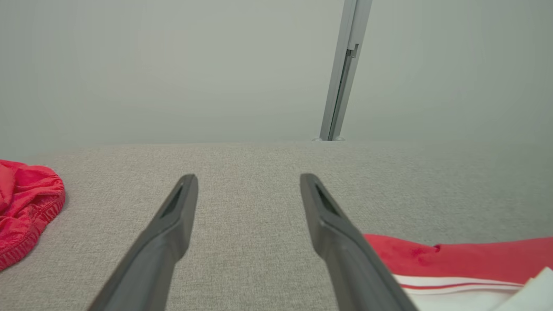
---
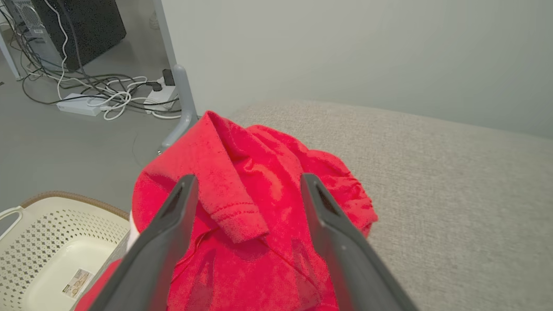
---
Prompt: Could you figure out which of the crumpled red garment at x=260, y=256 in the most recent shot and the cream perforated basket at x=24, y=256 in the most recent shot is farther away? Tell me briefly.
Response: The more distant is the cream perforated basket.

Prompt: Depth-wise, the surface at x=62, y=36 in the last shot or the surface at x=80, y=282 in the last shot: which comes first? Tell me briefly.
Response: The surface at x=80, y=282 in the last shot, I think.

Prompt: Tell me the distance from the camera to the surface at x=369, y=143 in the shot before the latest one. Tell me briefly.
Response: Roughly 46.8 centimeters.

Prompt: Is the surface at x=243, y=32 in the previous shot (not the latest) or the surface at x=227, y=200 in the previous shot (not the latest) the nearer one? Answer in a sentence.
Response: The surface at x=227, y=200 in the previous shot (not the latest) is nearer.

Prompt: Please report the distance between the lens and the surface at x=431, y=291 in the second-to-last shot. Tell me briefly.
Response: 19.8 centimeters or so.

